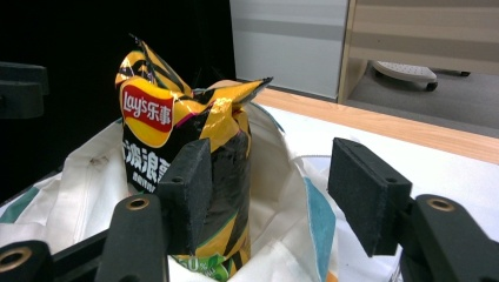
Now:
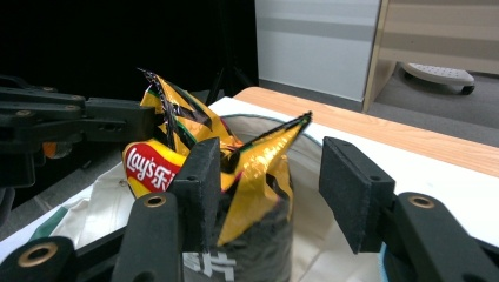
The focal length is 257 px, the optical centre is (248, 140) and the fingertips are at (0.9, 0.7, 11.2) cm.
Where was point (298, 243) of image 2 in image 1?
[254, 206]
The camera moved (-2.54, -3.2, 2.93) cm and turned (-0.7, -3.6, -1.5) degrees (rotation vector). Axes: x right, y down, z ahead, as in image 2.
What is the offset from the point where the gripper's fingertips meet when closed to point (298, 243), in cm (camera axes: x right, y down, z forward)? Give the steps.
Same point in image 1: (254, 206)
Lens distortion: small
Corrected for the turn = (254, 206) rotated by (0.7, 3.6, 1.5) degrees = (268, 203)
Shift in y = 203 - 243 = -40 px
Pixels from centre = 203 - 140 = 63 px
Depth = (focal length * move down - pixels from centre * move ahead) / shift = (257 * (-3.2) - 63 * 2.93) / (-40) = (-822.4 - 184.59) / (-40) = -1006.99 / (-40) = 25.2 cm
Right of the camera = (x - centre x) * depth / focal length = (298 - 248) * 25.2 / 257 = 4.9 cm
Down from the camera = (y - centre y) * depth / focal length = (243 - 140) * 25.2 / 257 = 10.1 cm
From the fingertips = (right, down, depth) - fingertips = (4.9, 10.1, 25.2) - (0.9, 0.7, 11.2) = (4.0, 9.4, 14.0) cm
Between the fingers? no
